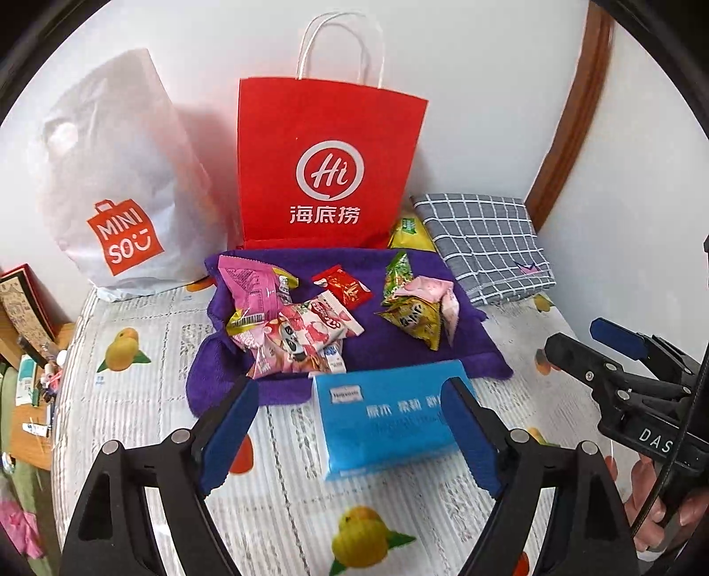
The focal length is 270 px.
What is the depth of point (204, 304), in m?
0.325
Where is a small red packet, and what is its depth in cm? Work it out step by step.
Position in the image: (341, 286)
Edges: (323, 271), (363, 302)
Size in pixels = √((363 − 323)² + (302 − 271)²) = 51 px
Actual size ≈ 7.1 cm
Depth = focal length × actual size / size in pixels = 270 × 7.1 / 51 = 37.6 cm
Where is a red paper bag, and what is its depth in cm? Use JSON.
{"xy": [328, 169], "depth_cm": 30.2}
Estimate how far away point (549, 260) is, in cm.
58.6
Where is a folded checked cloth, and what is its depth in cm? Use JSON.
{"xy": [483, 244], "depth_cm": 47.4}
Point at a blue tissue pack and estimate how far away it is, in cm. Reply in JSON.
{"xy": [386, 426], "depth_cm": 20.7}
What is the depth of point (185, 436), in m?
0.069
